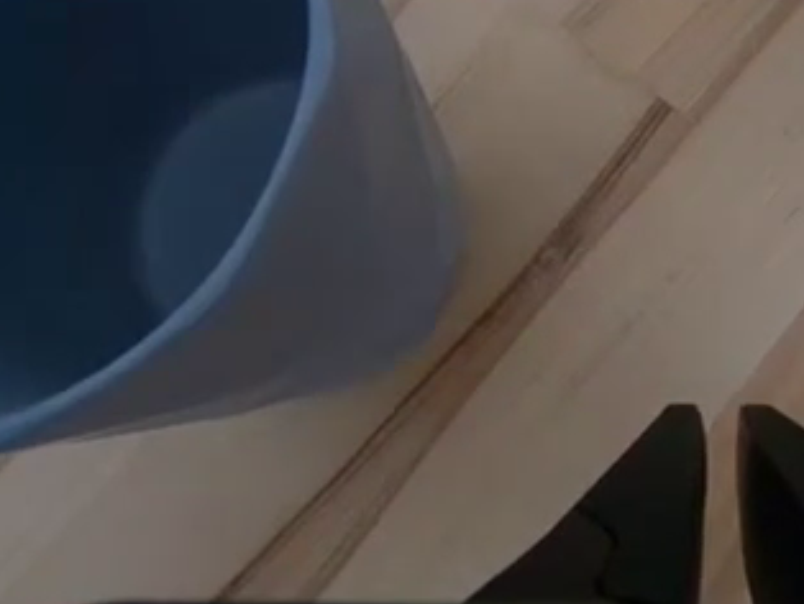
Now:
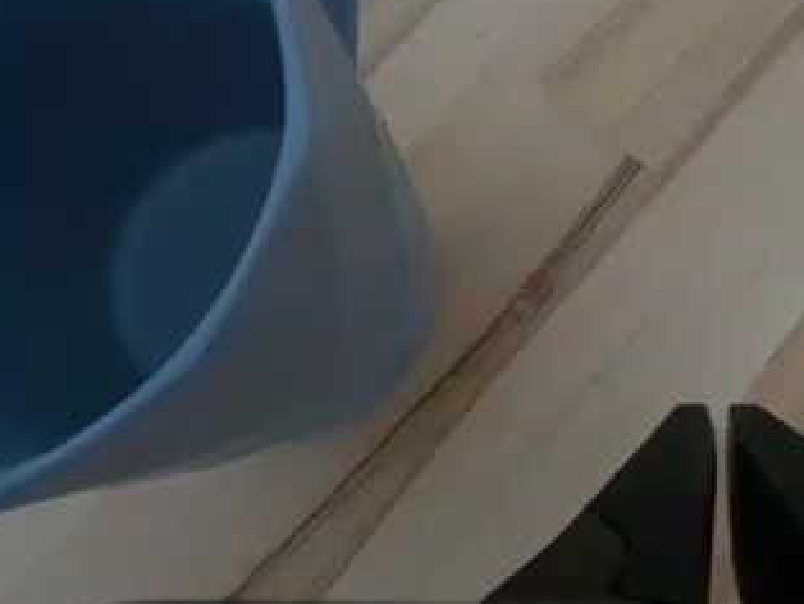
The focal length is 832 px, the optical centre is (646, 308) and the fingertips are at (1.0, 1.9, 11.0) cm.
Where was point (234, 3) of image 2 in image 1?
out of view
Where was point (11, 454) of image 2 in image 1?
[22, 394]
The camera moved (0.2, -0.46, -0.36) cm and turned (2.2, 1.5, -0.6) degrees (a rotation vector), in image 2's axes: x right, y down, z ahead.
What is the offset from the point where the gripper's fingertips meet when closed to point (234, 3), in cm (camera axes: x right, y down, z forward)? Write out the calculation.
Match in image 1: out of view, so can't triangulate
Estimated depth ~ 13.6 cm
Right of the camera = (x - centre x) * depth / focal length = (234 - 646) * 13.6 / 832 = -6.7 cm
Down from the camera = (y - centre y) * depth / focal length = (3 - 308) * 13.6 / 832 = -5.0 cm
From the fingertips = (right, down, depth) - fingertips = (-6.7, -5.0, 13.6) - (1.0, 1.9, 11.0) = (-7.7, -6.9, 2.6) cm
Would the fingertips close on that exact spot? no
